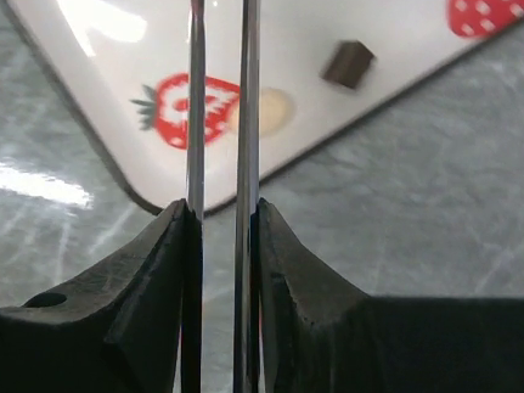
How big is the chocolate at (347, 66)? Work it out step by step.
Real size: about 2.8 cm
Endpoints: (337, 84), (362, 42)
Size in pixels = sqrt((362 - 337)^2 + (84 - 42)^2) = 49 px
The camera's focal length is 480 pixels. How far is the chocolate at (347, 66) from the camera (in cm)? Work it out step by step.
Depth = focal length * real size / size in pixels = 480 * 2.8 / 49 = 27.4 cm
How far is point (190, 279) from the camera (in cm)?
13.9
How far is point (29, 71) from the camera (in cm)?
28.4
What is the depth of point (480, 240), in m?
0.330
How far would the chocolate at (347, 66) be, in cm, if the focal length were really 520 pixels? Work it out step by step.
Depth = focal length * real size / size in pixels = 520 * 2.8 / 49 = 29.7 cm
